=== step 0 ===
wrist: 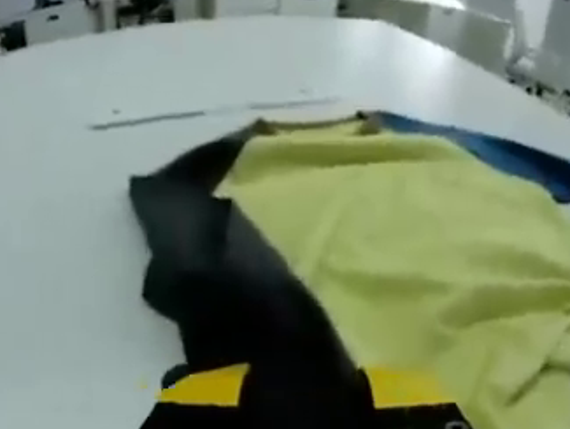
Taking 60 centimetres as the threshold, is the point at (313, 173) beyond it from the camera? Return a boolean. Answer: false
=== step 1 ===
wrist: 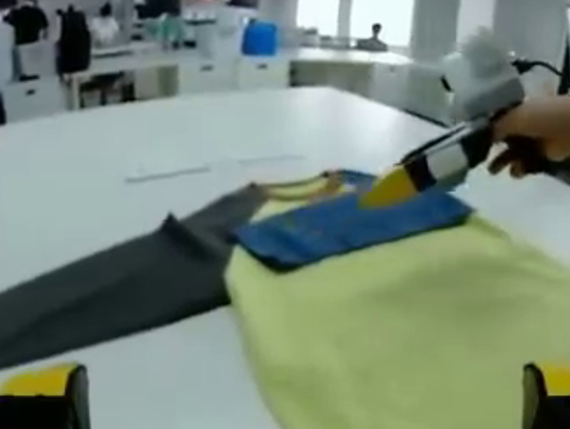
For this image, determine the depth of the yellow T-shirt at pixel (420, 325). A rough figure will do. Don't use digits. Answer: twenty-eight centimetres
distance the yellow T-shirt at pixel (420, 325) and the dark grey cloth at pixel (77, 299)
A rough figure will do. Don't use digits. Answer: twenty-nine centimetres
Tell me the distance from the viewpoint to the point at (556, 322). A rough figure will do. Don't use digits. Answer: twenty-seven centimetres
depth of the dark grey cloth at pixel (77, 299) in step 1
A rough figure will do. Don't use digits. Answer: twenty-eight centimetres
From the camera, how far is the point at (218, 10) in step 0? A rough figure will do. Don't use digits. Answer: one hundred ninety-one centimetres
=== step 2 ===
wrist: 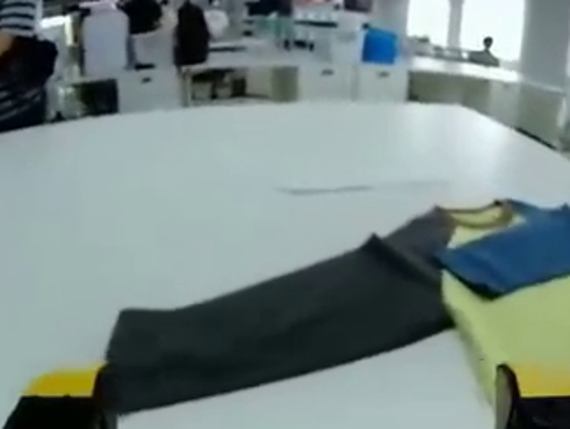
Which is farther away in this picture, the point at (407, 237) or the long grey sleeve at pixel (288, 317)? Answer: the point at (407, 237)
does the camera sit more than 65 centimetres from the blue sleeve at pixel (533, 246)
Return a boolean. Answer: false
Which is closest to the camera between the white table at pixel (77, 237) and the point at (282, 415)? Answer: the point at (282, 415)
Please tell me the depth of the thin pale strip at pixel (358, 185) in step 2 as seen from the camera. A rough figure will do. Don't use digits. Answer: fifty-six centimetres
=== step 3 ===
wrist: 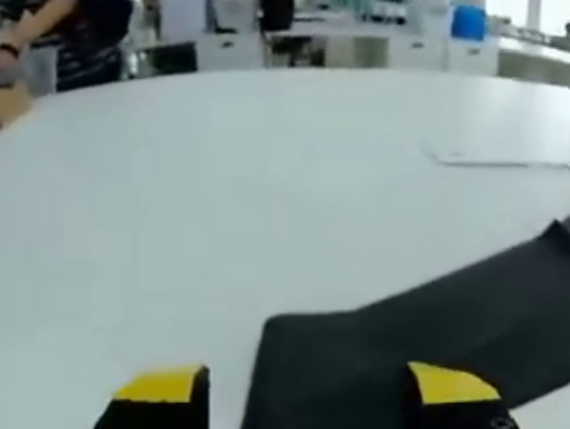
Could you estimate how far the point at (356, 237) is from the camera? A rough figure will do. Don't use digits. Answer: thirty-one centimetres
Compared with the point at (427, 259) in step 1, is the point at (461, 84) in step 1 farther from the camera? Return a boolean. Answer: false
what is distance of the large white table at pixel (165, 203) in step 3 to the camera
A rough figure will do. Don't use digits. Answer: thirty-eight centimetres
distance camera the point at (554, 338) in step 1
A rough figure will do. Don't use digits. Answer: twenty-five centimetres
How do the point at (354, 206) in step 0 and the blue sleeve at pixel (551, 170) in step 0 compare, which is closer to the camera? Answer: the point at (354, 206) in step 0
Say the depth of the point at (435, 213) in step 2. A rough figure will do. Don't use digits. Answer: forty-seven centimetres
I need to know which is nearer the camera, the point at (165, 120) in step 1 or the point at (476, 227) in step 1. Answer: the point at (476, 227) in step 1
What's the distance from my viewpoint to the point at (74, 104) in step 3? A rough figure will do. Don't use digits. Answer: eighty centimetres
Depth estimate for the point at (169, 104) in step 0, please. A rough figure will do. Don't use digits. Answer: forty centimetres
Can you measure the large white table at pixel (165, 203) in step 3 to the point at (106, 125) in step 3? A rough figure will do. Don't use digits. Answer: thirty-five centimetres
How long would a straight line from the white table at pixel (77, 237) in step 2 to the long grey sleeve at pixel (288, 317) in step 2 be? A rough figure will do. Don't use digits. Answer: thirty-one centimetres
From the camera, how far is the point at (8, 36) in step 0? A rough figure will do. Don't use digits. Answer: one hundred sixty-five centimetres
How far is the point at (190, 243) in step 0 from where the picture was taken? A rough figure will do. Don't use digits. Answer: nineteen centimetres
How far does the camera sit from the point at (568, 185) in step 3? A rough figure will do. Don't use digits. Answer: thirty-seven centimetres
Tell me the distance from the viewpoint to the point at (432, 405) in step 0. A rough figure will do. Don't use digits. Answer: eight centimetres
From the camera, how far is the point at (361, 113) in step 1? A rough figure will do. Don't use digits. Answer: ninety-two centimetres
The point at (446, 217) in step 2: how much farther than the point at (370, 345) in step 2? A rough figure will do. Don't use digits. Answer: seventeen centimetres
